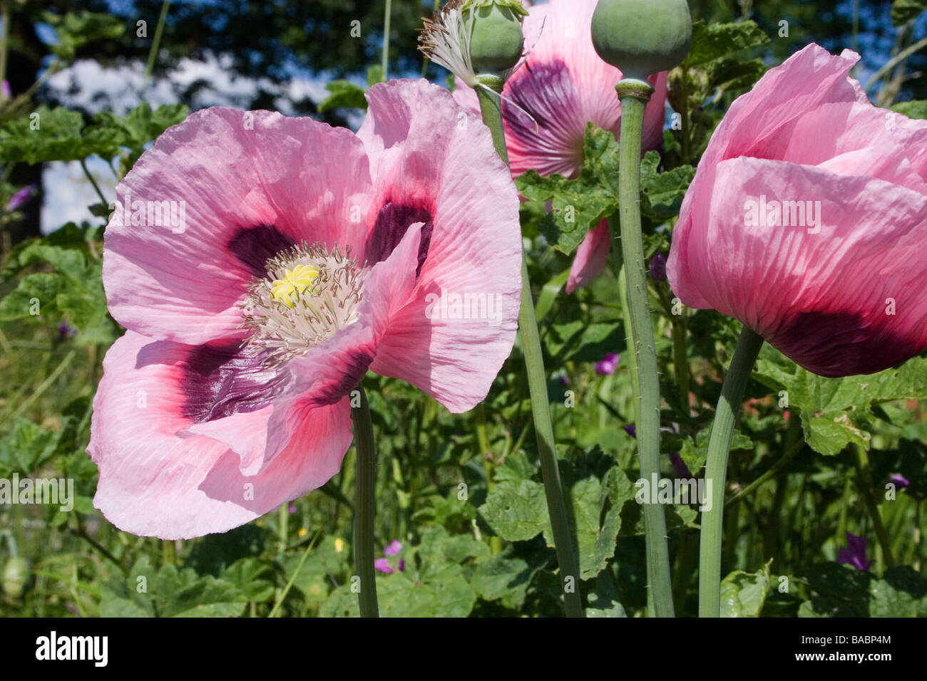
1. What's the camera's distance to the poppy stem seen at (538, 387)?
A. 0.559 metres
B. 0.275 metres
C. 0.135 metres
B
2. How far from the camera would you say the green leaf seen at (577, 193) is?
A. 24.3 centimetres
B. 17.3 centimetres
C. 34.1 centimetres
C
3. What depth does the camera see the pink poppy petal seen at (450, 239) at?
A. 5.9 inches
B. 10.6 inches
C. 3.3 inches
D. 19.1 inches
B
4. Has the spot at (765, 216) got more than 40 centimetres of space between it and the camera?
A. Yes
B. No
B
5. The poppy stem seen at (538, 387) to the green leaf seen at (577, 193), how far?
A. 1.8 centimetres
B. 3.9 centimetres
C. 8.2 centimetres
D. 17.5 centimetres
C
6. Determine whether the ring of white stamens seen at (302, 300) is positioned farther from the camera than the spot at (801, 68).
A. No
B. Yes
B
